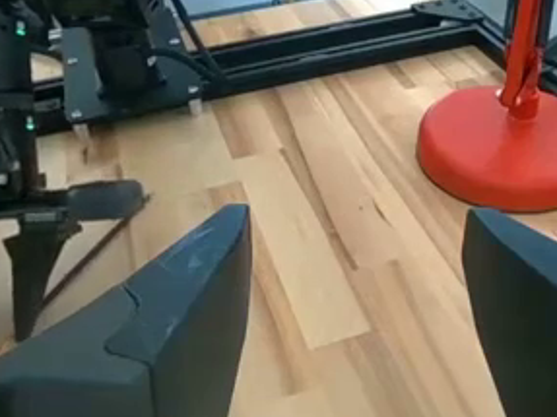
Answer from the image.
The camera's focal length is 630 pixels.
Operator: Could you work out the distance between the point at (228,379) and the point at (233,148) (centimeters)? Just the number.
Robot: 47.1
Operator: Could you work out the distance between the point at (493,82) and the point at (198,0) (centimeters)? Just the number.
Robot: 242.1
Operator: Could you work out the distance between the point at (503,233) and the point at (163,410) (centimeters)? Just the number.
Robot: 5.4
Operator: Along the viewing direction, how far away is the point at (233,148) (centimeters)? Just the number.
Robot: 55.5
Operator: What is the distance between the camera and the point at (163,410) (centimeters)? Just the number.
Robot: 6.5
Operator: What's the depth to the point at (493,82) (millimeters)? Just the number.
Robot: 606
